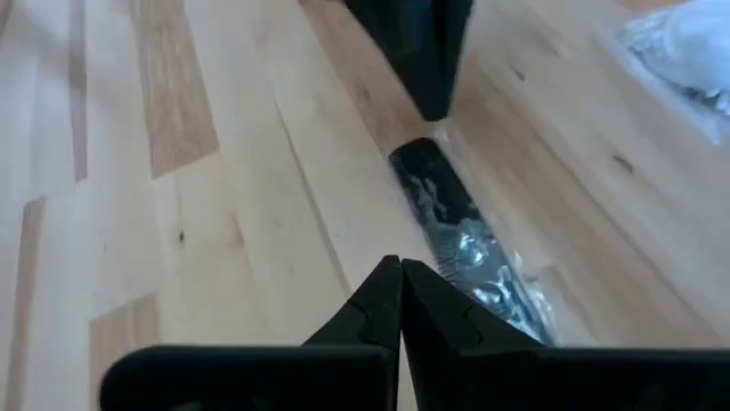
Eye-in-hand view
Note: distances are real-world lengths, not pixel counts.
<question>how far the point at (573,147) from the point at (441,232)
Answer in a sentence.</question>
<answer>I'd say 8.2 cm.</answer>
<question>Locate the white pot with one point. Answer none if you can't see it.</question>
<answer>none</answer>
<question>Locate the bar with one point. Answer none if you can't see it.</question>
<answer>(463,247)</answer>
